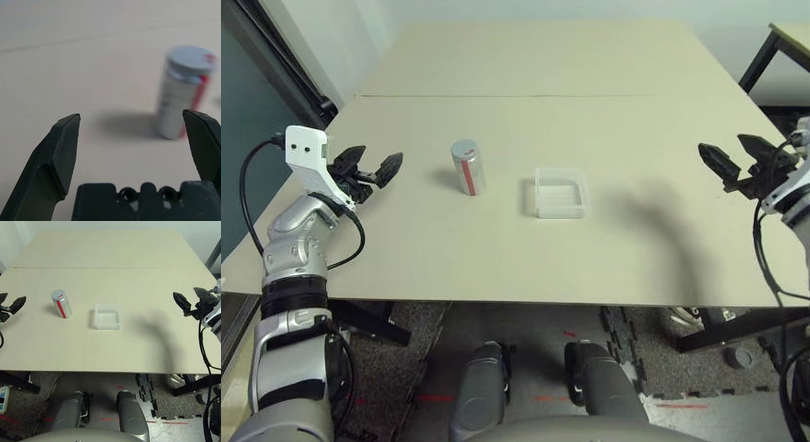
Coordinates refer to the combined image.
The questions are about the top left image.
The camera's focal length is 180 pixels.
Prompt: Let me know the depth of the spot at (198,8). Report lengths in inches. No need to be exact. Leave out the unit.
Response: 26

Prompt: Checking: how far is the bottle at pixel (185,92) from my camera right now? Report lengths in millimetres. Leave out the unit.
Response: 182

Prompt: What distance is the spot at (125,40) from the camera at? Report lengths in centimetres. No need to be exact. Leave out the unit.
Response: 46

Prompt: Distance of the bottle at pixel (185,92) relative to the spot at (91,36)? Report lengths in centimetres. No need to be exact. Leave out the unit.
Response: 35

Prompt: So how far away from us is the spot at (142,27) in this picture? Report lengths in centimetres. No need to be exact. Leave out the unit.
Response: 51

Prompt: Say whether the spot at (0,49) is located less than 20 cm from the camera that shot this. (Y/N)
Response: N

